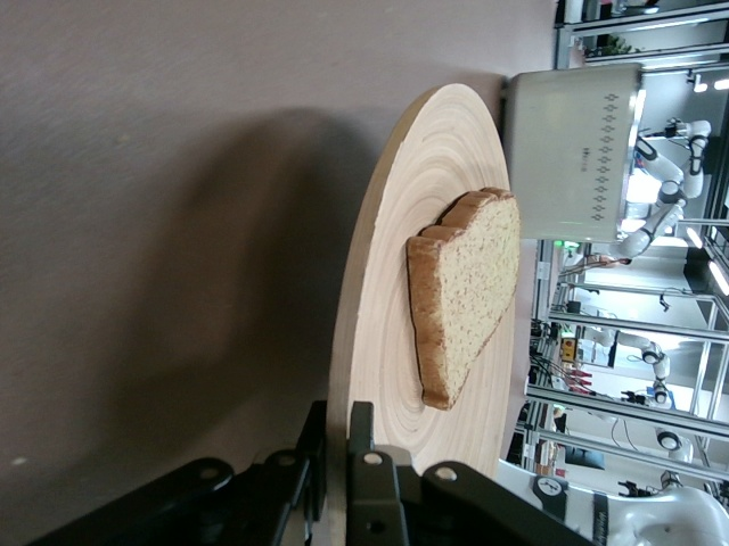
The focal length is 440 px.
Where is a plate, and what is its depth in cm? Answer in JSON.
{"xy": [386, 295], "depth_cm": 21.9}
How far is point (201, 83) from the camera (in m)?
0.16
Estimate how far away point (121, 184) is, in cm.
14.1
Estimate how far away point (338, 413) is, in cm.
13.7
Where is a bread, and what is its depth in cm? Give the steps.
Position in the image: (468, 290)
Endpoints: (463, 195), (463, 388)
Apparent span = 388 - 195 = 193 px
Physical span ~ 12.6 cm
Depth = focal length * physical span / apparent span = 440 * 12.6 / 193 = 28.7 cm
